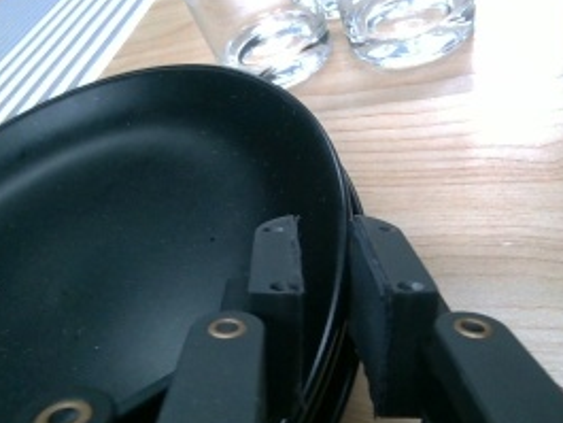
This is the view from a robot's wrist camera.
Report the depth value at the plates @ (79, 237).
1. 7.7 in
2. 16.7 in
1. 7.7 in
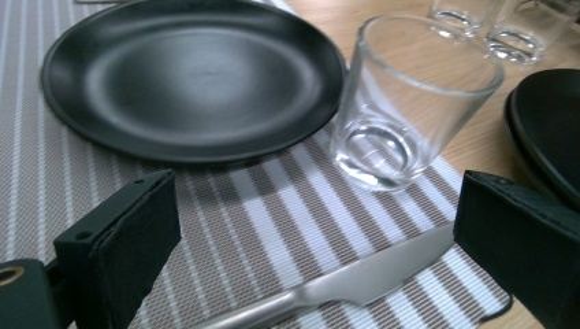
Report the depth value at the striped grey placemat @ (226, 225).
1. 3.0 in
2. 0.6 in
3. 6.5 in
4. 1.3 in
3. 6.5 in
